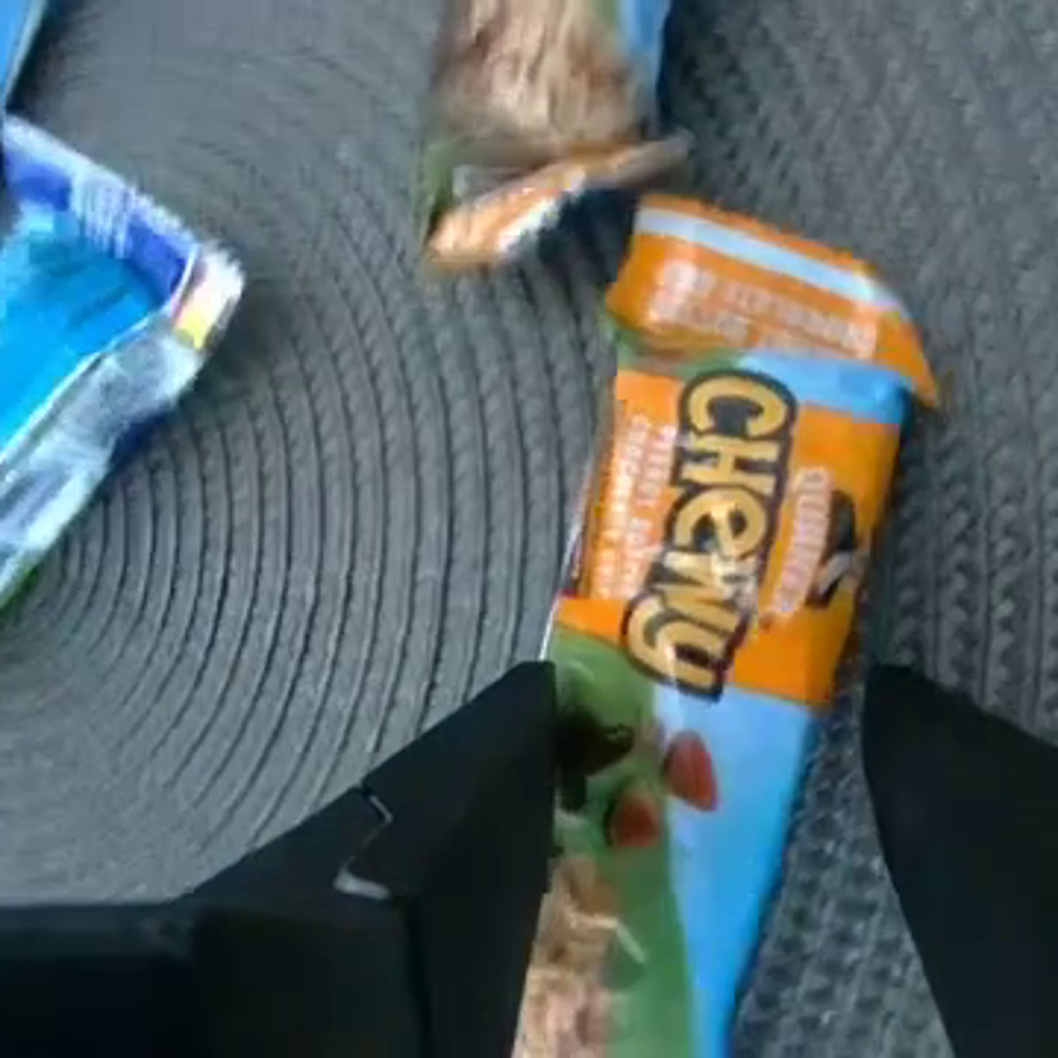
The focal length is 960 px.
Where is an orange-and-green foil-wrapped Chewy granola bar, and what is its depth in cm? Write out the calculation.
Location: (703, 589)
Edge pixels: (551, 618), (840, 668)
Apparent span = √((840 − 551)² + (668 − 618)²) = 293 px
True span ≈ 3.3 cm
Distance = focal length × true span ÷ apparent span = 960 × 3.3 ÷ 293 = 10.8 cm
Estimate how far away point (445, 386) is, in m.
0.144
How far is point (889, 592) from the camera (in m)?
0.120
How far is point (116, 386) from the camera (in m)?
0.148
